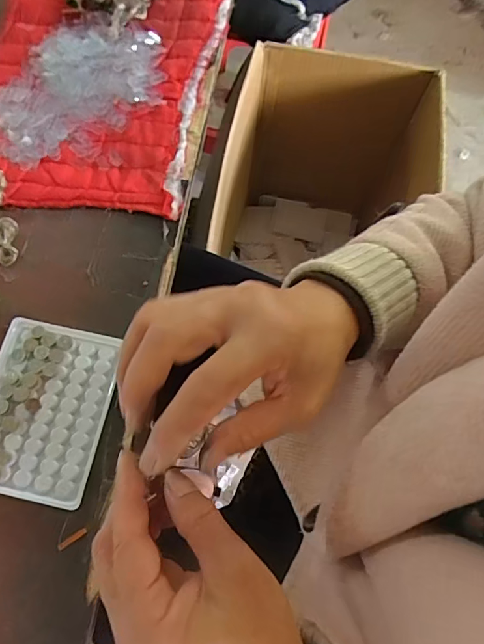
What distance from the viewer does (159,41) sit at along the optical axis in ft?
1.57

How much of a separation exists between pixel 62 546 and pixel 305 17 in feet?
3.02

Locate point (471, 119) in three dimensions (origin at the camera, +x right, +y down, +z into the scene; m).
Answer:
(0.694, -0.612, 1.455)

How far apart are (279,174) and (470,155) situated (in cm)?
70.2

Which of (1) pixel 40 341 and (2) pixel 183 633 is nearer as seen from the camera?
(2) pixel 183 633

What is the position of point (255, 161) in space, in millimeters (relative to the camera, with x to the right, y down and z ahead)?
(28, -366, 1062)

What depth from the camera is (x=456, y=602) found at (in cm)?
20.5

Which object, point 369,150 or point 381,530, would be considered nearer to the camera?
point 381,530

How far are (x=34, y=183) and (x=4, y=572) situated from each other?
32.4 cm

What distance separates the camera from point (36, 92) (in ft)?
1.46

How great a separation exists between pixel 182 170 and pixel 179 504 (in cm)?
31.6

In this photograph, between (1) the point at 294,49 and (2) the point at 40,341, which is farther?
(1) the point at 294,49

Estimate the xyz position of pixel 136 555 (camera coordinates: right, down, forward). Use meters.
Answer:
(-0.048, 0.107, 0.198)

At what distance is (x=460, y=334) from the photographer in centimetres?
24.3

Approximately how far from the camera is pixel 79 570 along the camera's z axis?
30.4cm

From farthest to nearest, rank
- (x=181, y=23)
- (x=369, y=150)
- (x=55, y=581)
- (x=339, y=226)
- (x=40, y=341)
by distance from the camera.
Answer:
1. (x=339, y=226)
2. (x=369, y=150)
3. (x=181, y=23)
4. (x=40, y=341)
5. (x=55, y=581)

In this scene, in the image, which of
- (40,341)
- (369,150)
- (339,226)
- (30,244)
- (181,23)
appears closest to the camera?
(40,341)

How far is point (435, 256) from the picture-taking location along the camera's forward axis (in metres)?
0.32

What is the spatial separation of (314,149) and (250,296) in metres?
0.89

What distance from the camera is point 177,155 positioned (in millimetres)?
435

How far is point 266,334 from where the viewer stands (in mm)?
205

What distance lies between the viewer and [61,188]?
41.0 centimetres

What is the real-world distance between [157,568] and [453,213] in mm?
308
